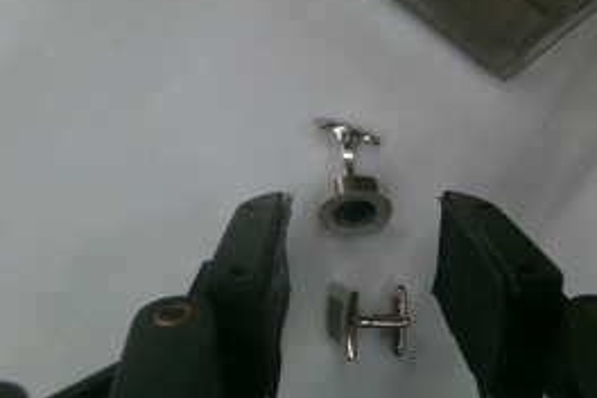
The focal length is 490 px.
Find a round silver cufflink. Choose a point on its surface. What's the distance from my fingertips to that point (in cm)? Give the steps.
Where the fingertips would meet: pixel (358, 234), depth ~ 11.4 cm
Round silver cufflink: pixel (353, 200), depth ~ 11.8 cm
Ahead = object depth - fingertip depth = 11.8 - 11.4 = 0.4 cm
Right of the fingertips ~ -0.1 cm
Down from the fingertips ~ -0.8 cm
Total distance = sqrt(ahead**2 + right**2 + down**2) = sqrt(0.4**2 + (-0.1)**2 + (-0.8)**2) = 0.9 cm
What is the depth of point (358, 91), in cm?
12.9
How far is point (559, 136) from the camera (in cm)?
12.9
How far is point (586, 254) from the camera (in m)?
0.129
